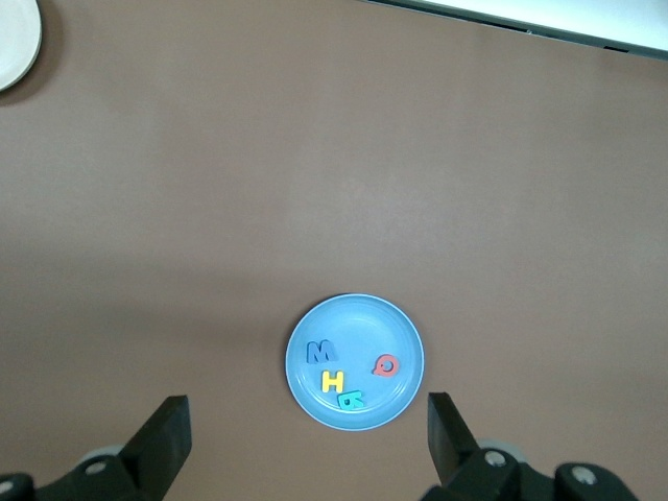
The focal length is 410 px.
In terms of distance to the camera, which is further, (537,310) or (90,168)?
(537,310)

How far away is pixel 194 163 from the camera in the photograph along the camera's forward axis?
1.884 ft

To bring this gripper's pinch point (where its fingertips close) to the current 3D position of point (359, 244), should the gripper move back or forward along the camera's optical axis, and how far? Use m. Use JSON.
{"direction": "forward", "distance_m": 0.425}

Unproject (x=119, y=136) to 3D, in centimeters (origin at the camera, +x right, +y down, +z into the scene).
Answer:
(-30.7, -16.5, 56.8)

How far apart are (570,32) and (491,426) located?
1.962ft

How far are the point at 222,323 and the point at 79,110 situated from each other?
0.362 m

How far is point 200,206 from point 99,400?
1.035 ft

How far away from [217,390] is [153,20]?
0.537 meters

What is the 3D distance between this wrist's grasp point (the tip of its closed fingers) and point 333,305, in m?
0.414

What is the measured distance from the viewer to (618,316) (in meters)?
0.610

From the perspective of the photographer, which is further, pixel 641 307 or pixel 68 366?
pixel 641 307

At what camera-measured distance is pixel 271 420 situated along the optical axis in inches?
23.22

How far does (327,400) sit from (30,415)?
1.390 ft

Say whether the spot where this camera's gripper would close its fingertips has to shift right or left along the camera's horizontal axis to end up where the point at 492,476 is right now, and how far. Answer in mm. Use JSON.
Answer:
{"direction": "right", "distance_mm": 48}

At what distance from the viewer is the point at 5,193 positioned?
0.562 meters

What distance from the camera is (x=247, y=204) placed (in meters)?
0.579

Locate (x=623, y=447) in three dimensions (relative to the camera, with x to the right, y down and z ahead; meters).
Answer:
(0.443, 0.301, 0.617)

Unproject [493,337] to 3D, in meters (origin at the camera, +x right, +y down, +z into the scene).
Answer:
(0.234, 0.128, 0.602)

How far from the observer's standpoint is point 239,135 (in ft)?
1.890

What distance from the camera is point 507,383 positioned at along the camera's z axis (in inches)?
23.84

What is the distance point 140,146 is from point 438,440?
57.8 cm

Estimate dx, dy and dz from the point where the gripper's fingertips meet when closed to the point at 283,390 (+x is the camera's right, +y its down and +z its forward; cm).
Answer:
(-6.7, 14.3, 42.6)

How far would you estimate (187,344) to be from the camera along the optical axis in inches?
22.84

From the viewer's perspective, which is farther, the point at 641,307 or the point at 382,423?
the point at 641,307

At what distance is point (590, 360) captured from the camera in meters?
0.611
